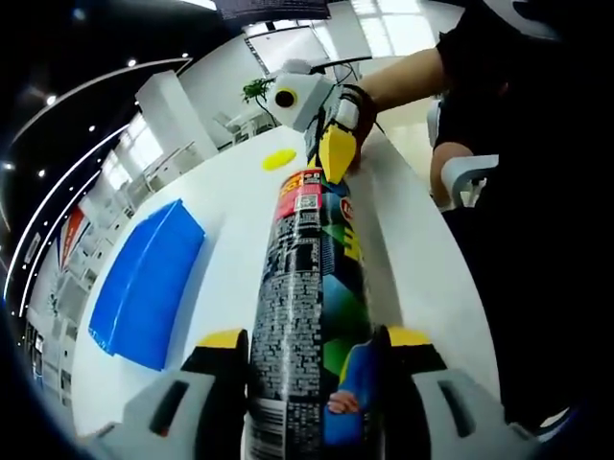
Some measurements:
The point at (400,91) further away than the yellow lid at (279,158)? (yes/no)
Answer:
no
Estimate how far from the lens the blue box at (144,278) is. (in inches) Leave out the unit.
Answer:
6.2
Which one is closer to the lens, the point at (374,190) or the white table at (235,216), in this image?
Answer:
point at (374,190)
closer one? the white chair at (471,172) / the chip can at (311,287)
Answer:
chip can
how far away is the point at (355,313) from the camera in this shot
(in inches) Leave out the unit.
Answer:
3.3
